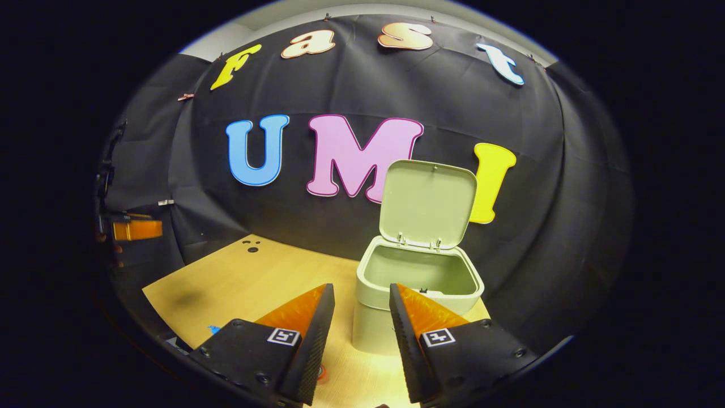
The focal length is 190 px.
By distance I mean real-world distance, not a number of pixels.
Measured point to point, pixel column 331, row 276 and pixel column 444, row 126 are 667 mm apart.
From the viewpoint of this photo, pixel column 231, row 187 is 645 mm away.
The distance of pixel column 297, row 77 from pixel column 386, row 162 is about 484 mm.
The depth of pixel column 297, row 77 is 446 mm.
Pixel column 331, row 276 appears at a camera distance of 606 mm.
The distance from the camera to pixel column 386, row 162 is 510 mm.
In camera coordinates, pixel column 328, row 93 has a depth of 459 mm.
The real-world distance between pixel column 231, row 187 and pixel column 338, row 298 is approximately 681 mm.
